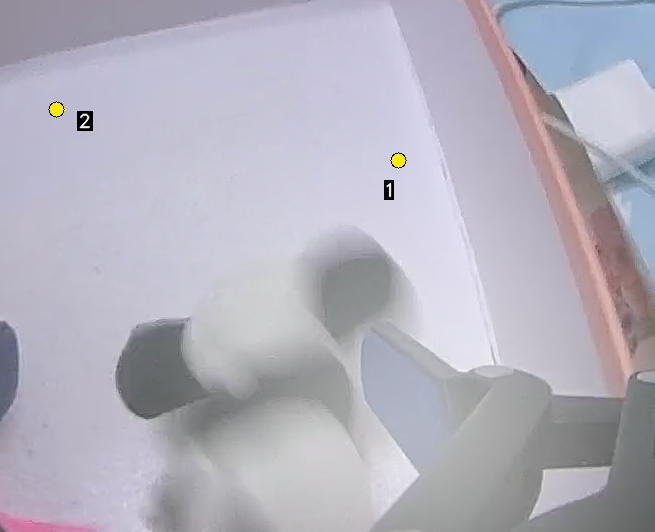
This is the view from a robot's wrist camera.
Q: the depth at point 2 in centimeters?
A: approximately 36.2 cm
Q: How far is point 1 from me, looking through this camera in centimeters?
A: approximately 32.5 cm
